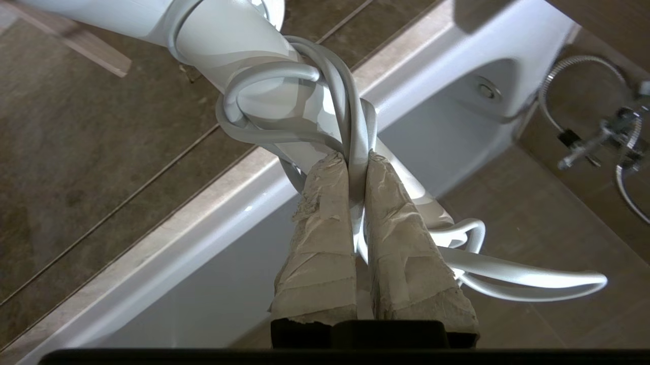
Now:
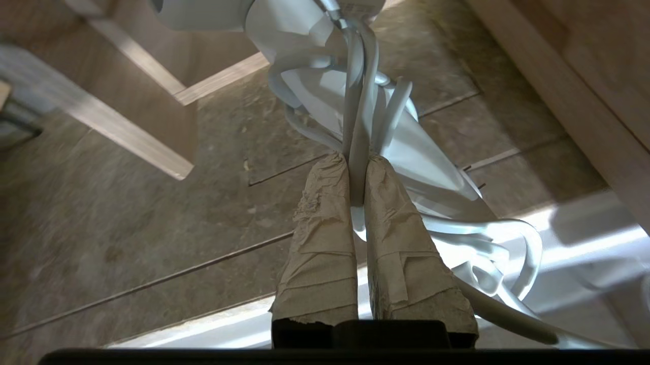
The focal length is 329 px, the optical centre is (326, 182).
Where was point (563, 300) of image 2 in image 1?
[489, 150]
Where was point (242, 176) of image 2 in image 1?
[182, 77]
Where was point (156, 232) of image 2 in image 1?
[112, 159]
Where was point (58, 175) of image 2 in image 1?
out of view
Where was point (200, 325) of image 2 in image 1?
[191, 211]
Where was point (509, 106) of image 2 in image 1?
out of view
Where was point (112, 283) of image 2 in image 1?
[85, 219]
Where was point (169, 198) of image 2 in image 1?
[113, 127]
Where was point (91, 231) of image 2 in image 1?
[39, 191]
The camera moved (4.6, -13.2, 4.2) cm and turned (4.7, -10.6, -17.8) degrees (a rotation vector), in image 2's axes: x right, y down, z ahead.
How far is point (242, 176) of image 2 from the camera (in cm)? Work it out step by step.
In image 1: (182, 77)
Lens distortion: small
With the camera's turn undone = (182, 77) rotated by (-4.7, 10.6, 17.8) degrees = (283, 83)
Disparity in y = 83 - 176 = -93 px
Pixels from centre = 83 - 182 = -99 px
Depth = (focal length * move down - pixels from centre * move ahead) / disparity = (329 * (-13.2) - (-99) * 4.2) / (-93) = (-4342.8 - (-415.8)) / (-93) = -3927 / (-93) = 42.2 cm
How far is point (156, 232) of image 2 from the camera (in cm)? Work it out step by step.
In image 1: (112, 159)
Lens distortion: small
With the camera's turn undone = (112, 159) rotated by (-4.7, 10.6, 17.8) degrees = (202, 137)
Disparity in y = 137 - 232 = -95 px
Pixels from centre = 137 - 182 = -45 px
Depth = (focal length * move down - pixels from centre * move ahead) / disparity = (329 * (-13.2) - (-45) * 4.2) / (-95) = (-4342.8 - (-189)) / (-95) = -4153.8 / (-95) = 43.7 cm
